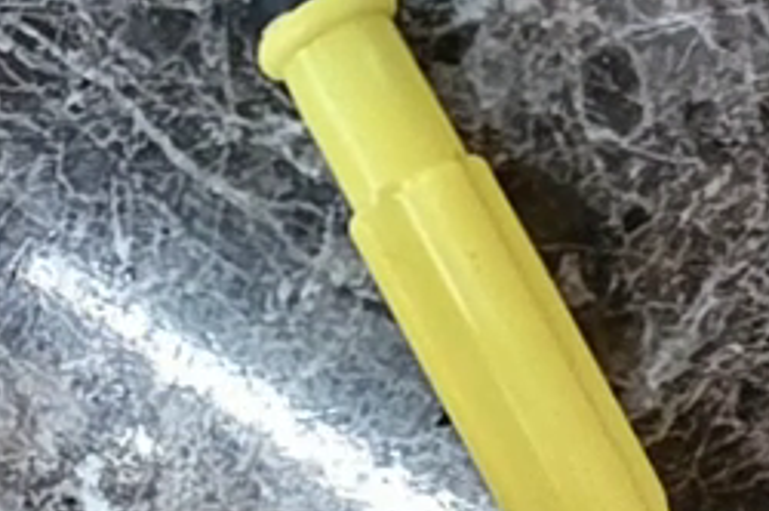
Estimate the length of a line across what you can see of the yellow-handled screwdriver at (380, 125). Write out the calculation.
Physical size ~ 1.5 cm
Edges: (323, 156), (435, 97)
Size in pixels = sqrt((435 - 323)**2 + (156 - 97)**2) = 127 px
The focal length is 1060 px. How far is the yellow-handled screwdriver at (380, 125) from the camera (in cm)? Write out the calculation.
Distance = focal length * physical size / size in pixels = 1060 * 1.5 / 127 = 12.5 cm
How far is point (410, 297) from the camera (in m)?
0.124
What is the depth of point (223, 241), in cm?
15.4
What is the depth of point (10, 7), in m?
0.173
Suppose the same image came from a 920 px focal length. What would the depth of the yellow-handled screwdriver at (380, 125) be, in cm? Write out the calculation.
Distance = focal length * physical size / size in pixels = 920 * 1.5 / 127 = 10.9 cm
